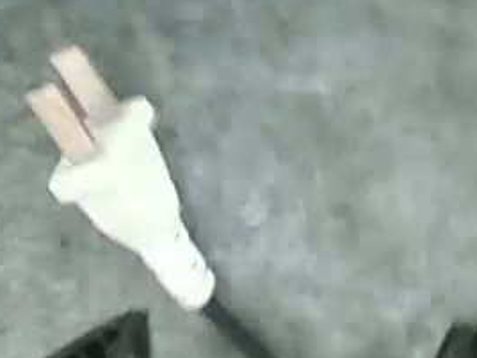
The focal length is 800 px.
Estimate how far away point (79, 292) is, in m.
0.158
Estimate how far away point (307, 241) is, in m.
0.157
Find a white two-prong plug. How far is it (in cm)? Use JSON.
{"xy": [114, 173], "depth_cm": 13.6}
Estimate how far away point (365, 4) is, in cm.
14.4
